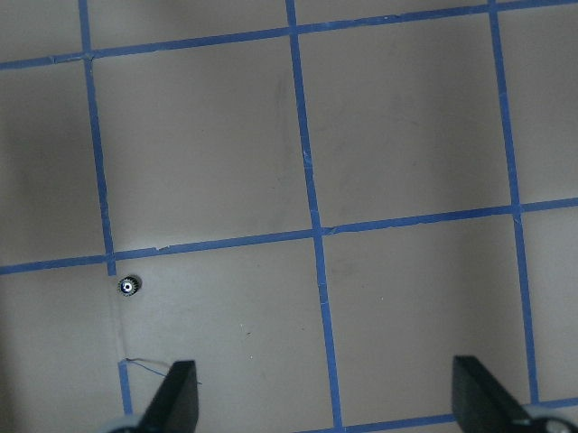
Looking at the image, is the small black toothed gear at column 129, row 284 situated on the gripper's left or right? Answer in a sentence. The small black toothed gear at column 129, row 284 is positioned to the gripper's left.
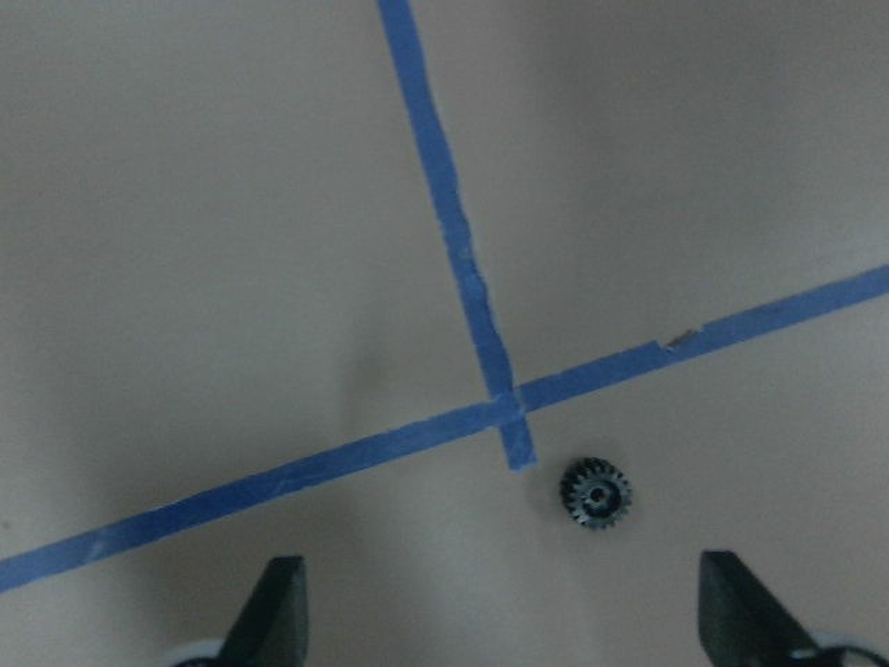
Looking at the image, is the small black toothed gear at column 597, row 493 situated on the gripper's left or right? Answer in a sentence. The small black toothed gear at column 597, row 493 is positioned to the gripper's right.
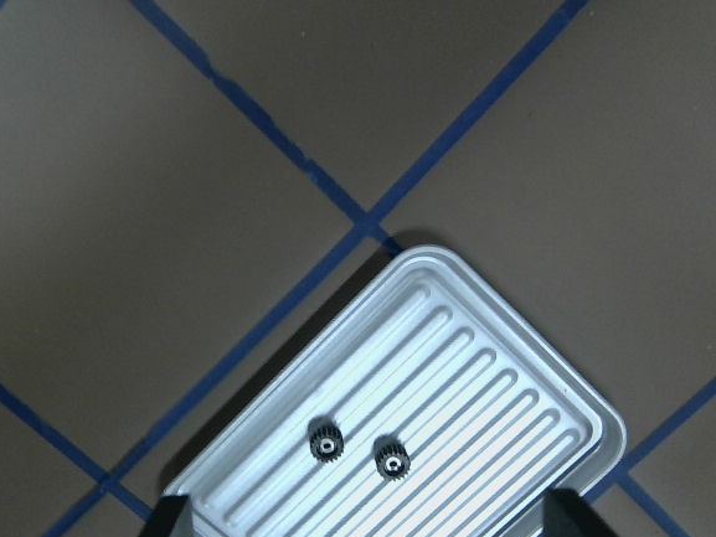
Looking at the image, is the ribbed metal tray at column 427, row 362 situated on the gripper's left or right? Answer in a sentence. The ribbed metal tray at column 427, row 362 is positioned to the gripper's right.
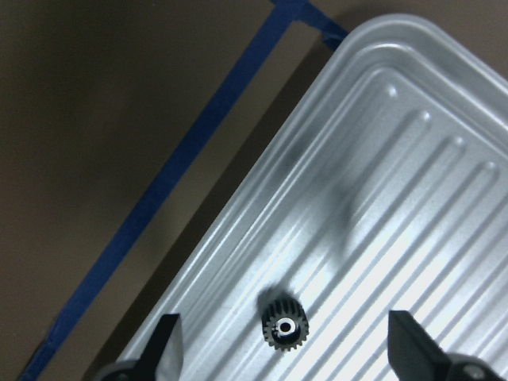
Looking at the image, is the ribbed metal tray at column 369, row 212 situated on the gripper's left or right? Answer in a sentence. The ribbed metal tray at column 369, row 212 is positioned to the gripper's right.
